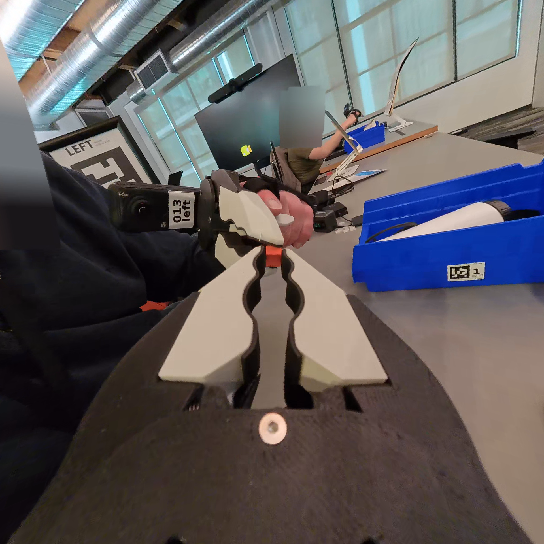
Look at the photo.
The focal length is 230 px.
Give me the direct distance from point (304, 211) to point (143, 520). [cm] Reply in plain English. From point (304, 211) to point (143, 520) it is 23.7 cm.
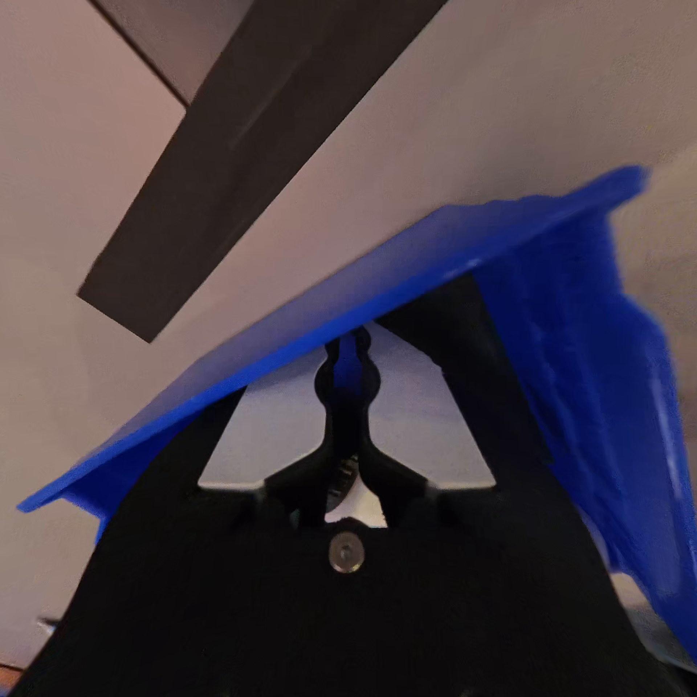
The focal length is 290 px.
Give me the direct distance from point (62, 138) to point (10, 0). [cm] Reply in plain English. From point (62, 138) to point (10, 0) it is 4.3 cm.
